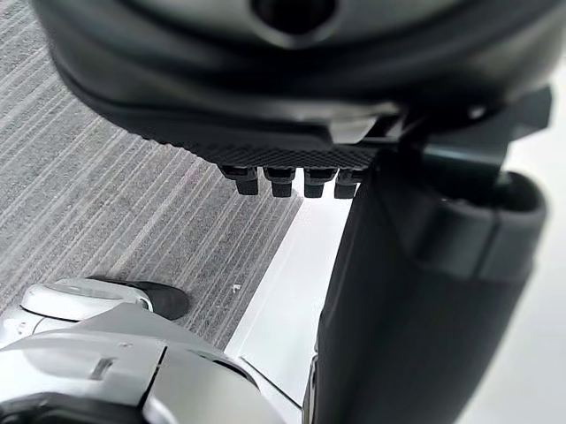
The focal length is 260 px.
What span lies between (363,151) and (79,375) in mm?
108

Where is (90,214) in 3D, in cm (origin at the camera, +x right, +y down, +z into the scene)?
(-39.4, -2.1, 51.1)

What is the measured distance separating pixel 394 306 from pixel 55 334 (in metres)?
0.12

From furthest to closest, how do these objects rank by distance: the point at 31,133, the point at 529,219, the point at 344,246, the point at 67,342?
the point at 31,133
the point at 67,342
the point at 344,246
the point at 529,219

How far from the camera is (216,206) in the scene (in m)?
0.61

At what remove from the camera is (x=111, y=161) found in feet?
1.77

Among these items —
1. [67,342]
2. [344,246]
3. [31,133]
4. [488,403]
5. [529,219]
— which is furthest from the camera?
[31,133]

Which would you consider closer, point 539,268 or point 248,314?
point 539,268

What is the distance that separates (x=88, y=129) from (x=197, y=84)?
25.41 inches

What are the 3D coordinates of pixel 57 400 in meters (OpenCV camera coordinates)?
(-0.069, 0.051, 0.075)

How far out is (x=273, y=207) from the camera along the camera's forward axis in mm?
677

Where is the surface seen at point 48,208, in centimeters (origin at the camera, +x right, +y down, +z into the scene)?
(-45.3, -3.2, 48.5)

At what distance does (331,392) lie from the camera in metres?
0.07

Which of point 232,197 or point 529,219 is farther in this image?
point 232,197

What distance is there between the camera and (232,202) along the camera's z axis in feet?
2.07

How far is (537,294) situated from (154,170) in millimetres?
630

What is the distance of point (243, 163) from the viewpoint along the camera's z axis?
8.5 centimetres

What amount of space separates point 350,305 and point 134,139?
644mm

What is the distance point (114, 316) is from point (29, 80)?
0.61m

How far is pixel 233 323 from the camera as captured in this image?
59.0 centimetres

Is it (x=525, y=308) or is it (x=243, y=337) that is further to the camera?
(x=243, y=337)

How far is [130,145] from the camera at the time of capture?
21.97 inches

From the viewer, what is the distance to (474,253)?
0.155 ft
